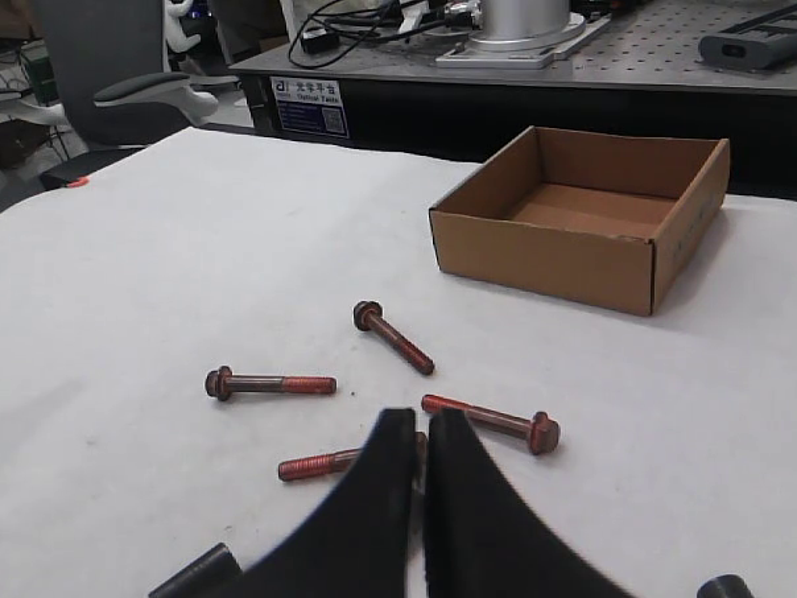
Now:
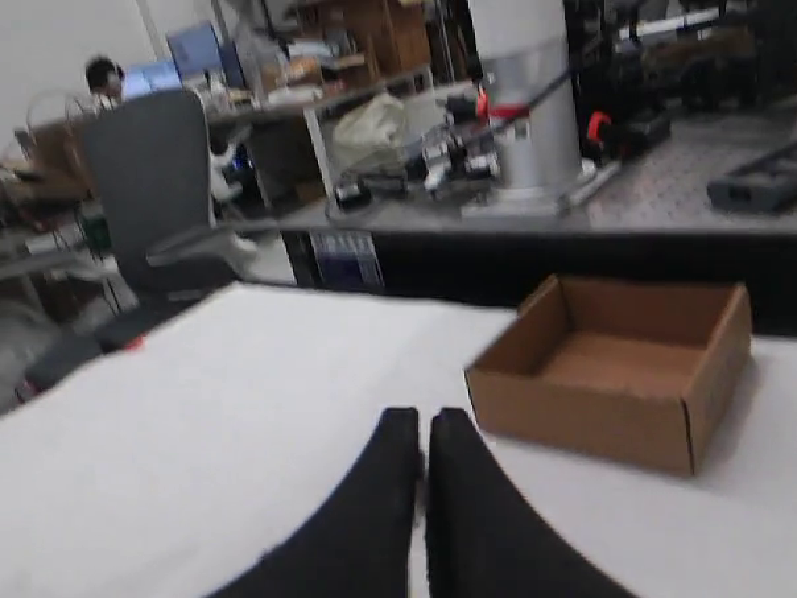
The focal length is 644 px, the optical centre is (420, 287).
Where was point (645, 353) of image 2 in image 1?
[616, 203]
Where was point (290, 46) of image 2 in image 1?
out of view
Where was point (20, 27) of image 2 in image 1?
out of view
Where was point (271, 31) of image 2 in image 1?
out of view
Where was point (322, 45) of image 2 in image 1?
out of view
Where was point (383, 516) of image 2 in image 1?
on the gripper
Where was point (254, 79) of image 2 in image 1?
out of view
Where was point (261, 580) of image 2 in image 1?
on the gripper
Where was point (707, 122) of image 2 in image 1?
out of view
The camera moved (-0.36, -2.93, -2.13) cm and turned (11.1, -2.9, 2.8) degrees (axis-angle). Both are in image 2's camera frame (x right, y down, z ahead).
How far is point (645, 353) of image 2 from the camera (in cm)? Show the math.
Same point in image 1: (616, 203)
Lens distortion: small
With the camera's turn undone = (616, 203) rotated by (-11.1, 2.9, -2.8) degrees = (649, 318)
Disparity in y = 318 - 353 = -35 px
Pixels from centre = 318 - 287 = 31 px
Depth = (focal length * move down - pixels from centre * move ahead) / disparity = (644 * (-2.93) - 31 * (-2.13)) / (-35) = (-1886.92 - (-66.03)) / (-35) = -1820.89 / (-35) = 52.0 cm
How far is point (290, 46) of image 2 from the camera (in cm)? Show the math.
Same point in image 1: out of view, so can't triangulate
Estimated depth ~ 276.5 cm
